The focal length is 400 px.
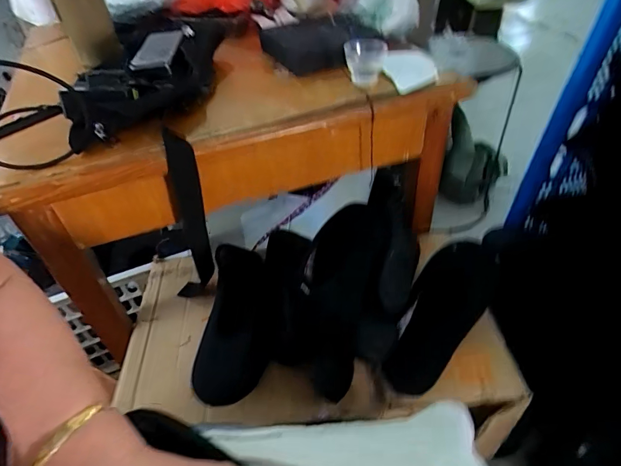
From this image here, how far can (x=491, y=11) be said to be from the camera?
5.749 feet

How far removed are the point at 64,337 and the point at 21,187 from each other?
0.686ft

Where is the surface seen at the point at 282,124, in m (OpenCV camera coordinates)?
(-0.035, -0.132, 0.491)

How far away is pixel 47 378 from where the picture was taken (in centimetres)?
28.0

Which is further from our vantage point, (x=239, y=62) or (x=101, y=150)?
(x=239, y=62)

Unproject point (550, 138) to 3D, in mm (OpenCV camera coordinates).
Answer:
(481, -188, 806)

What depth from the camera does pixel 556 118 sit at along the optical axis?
77.7 centimetres

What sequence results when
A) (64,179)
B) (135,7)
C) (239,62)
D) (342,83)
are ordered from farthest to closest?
(135,7), (239,62), (342,83), (64,179)

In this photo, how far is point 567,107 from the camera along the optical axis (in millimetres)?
759

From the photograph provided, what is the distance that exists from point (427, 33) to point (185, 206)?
1.470 meters

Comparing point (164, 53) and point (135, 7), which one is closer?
point (164, 53)

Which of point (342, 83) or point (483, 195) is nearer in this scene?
point (342, 83)

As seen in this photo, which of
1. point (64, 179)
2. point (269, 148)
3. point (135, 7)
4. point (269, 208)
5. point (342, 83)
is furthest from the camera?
point (269, 208)

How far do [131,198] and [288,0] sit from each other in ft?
1.578

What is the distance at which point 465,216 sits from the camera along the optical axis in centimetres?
116.6

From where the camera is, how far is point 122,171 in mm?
437

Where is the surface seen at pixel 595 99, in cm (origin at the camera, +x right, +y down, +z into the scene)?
(52.7, -24.7, 74.4)

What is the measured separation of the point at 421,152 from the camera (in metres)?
0.600

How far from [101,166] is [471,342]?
506 mm

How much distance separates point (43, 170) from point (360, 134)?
369 millimetres

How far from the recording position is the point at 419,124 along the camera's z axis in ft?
1.814

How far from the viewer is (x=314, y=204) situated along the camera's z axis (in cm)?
105.8

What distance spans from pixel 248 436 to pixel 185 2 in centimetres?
73.1
